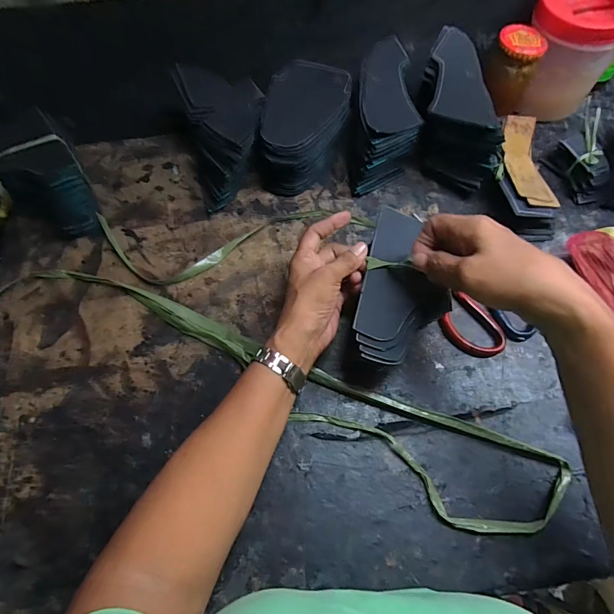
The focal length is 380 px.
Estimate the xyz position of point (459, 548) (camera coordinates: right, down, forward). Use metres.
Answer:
(0.133, 0.211, 0.333)

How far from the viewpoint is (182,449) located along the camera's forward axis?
28.7cm

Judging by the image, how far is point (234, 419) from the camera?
30.1 cm

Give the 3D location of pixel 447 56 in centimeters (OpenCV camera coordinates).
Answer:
(18.0, -32.1, 48.8)

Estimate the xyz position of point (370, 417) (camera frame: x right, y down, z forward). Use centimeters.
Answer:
(6.4, 11.2, 38.7)

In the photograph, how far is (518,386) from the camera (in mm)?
397

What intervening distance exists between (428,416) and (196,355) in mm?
249

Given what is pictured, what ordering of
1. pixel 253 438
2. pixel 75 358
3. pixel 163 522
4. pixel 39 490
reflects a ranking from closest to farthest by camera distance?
pixel 163 522 → pixel 253 438 → pixel 39 490 → pixel 75 358

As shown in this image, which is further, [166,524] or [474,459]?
[474,459]

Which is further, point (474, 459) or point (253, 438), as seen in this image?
point (474, 459)

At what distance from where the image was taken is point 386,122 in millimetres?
437

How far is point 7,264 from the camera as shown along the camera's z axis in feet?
1.57

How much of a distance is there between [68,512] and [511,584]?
39.7 cm

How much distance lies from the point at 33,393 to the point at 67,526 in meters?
0.14

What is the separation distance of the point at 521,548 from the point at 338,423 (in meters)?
0.19

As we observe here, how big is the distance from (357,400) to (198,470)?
0.578 ft

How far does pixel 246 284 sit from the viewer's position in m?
0.46

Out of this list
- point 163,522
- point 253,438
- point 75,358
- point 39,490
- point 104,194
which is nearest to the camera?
point 163,522

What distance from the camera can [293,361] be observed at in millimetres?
331

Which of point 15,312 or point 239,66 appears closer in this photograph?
point 15,312

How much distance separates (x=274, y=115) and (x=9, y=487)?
1.615 ft

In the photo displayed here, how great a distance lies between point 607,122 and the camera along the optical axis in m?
0.56

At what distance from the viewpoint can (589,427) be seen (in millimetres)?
268
